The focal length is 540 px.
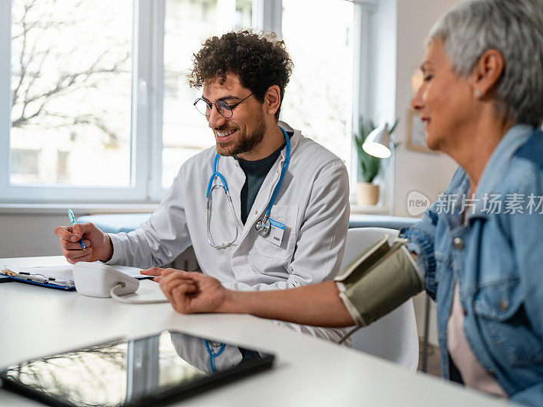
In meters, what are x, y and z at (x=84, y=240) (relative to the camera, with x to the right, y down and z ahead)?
(-0.55, 0.11, 1.60)

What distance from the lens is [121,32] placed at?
3.35 m

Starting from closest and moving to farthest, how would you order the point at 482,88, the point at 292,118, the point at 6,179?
the point at 482,88
the point at 6,179
the point at 292,118

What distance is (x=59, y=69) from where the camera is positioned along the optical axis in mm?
3136

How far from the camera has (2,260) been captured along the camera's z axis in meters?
1.70

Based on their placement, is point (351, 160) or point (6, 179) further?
point (351, 160)

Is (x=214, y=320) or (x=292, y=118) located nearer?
(x=214, y=320)

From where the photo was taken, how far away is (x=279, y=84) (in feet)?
6.37

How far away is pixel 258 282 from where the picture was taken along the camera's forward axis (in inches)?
65.5

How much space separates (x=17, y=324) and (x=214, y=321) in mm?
343

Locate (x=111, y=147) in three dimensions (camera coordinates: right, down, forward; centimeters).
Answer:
(-99, -34, 336)

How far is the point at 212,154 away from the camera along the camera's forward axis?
6.44 ft

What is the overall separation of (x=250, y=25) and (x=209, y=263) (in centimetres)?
256

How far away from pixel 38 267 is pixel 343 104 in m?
3.46

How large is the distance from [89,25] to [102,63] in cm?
23

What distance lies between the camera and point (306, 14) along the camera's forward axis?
424 centimetres

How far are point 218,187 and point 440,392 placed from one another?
1312 mm

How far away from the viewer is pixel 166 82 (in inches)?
138

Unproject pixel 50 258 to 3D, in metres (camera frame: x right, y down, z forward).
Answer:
(-0.71, 0.18, 1.75)

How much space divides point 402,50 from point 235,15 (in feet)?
4.76

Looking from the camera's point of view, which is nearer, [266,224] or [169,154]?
[266,224]

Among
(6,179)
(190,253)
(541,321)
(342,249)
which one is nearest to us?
(541,321)

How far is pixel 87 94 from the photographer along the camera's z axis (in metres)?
3.24
